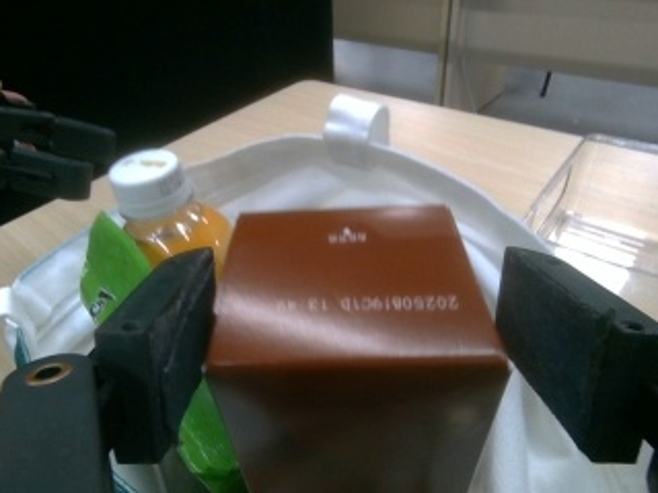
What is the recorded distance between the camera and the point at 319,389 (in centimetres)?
7.9

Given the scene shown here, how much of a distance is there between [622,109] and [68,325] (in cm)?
236.4

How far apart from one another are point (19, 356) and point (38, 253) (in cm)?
27.3

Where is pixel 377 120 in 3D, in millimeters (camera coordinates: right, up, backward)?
(23, 60, -213)

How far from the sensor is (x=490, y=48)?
1596 mm

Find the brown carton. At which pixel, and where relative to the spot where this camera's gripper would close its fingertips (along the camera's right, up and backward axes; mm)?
(344, 278), offset (-2, 0, 20)

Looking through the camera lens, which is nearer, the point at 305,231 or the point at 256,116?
the point at 305,231

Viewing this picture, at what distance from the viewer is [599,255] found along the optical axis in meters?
0.363

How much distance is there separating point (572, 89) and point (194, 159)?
223.2 centimetres

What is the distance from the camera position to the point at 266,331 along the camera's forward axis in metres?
0.076

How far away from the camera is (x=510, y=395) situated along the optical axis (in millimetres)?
161

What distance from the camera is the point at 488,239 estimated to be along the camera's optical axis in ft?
0.612

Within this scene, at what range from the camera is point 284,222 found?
9.0cm

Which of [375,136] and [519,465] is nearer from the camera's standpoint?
[519,465]

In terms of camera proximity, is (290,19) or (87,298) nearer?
(87,298)

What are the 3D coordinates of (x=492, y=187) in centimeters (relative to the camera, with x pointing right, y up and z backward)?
(16.3, 5.9, -45.2)

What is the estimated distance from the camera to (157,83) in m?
1.299

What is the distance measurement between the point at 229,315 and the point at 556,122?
7.203ft
